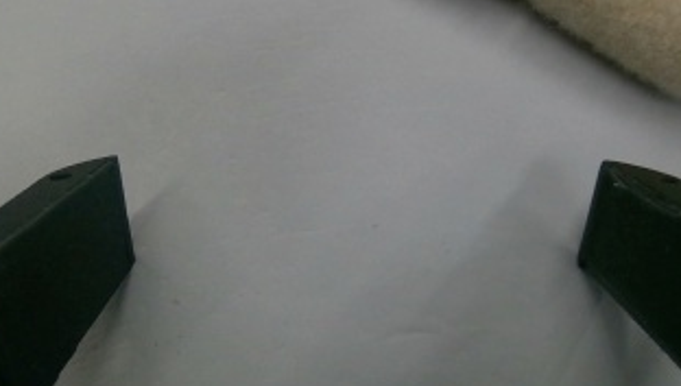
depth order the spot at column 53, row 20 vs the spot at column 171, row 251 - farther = The spot at column 53, row 20.
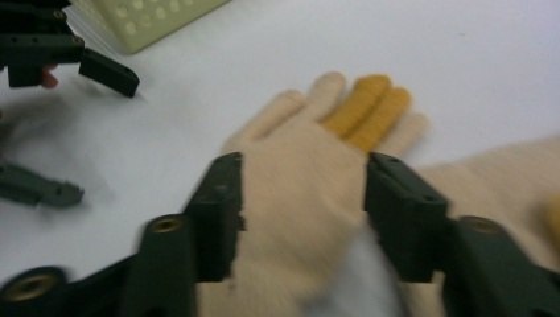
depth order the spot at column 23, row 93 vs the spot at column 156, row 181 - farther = The spot at column 23, row 93.
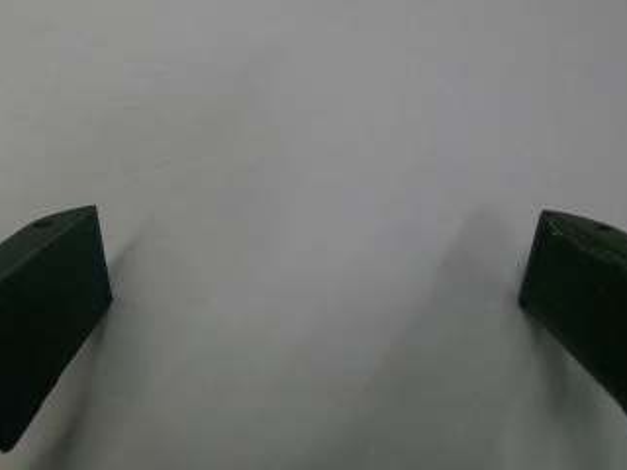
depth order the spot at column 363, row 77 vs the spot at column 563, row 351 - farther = The spot at column 363, row 77.
